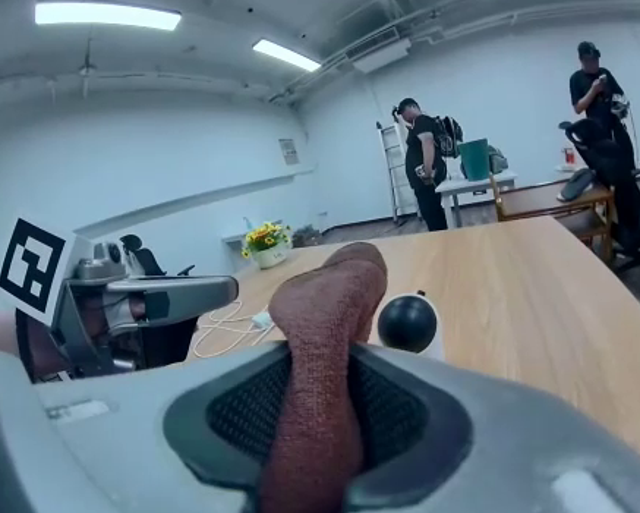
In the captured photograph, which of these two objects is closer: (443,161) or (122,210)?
(443,161)

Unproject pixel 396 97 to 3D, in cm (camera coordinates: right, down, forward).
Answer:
(137.2, -280.5, 323.0)

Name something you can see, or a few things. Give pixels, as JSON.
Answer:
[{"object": "brown cloth", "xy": [320, 367]}]

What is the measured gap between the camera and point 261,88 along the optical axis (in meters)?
3.144

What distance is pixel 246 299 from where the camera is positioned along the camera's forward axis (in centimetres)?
66.3

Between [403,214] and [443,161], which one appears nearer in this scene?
[443,161]

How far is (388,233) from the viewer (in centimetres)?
344.5

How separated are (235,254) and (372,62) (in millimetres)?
3883

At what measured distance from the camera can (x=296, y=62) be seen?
2.332 meters

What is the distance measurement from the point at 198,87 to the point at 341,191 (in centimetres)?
328.8

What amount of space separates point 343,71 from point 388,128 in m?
1.507

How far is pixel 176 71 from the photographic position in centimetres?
197.8

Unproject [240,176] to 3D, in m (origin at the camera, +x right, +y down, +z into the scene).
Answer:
(-1.273, -1.258, 3.273)

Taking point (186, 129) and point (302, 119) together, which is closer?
point (186, 129)

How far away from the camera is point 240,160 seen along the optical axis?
3.262 m

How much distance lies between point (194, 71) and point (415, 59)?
11.659ft

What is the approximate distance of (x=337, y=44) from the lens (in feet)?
9.300

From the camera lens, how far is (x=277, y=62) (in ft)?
9.210
